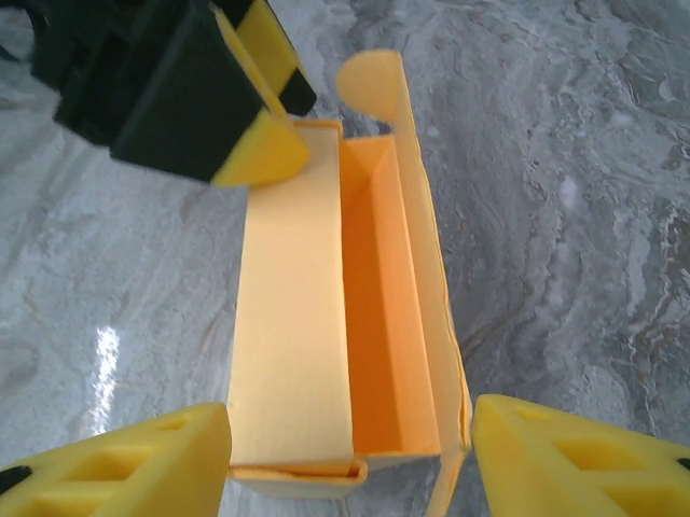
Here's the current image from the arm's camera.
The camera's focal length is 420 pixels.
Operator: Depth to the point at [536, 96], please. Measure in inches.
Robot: 14.8 inches
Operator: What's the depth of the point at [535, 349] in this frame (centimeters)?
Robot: 25.1 centimeters
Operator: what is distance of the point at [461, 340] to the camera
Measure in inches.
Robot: 9.9 inches
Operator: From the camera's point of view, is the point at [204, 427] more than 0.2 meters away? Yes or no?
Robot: no
